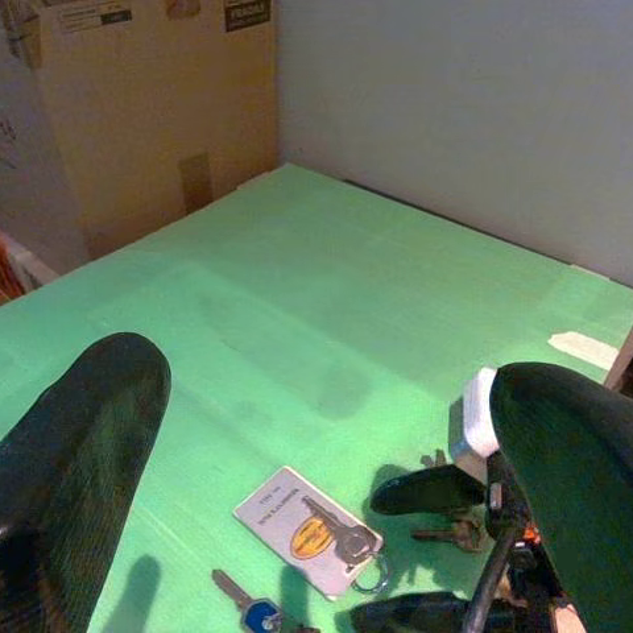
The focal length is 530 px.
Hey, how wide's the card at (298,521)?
approx. 4.8 centimetres
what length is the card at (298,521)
approx. 8.2 centimetres
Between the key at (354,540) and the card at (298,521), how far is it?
approx. 3.6 centimetres
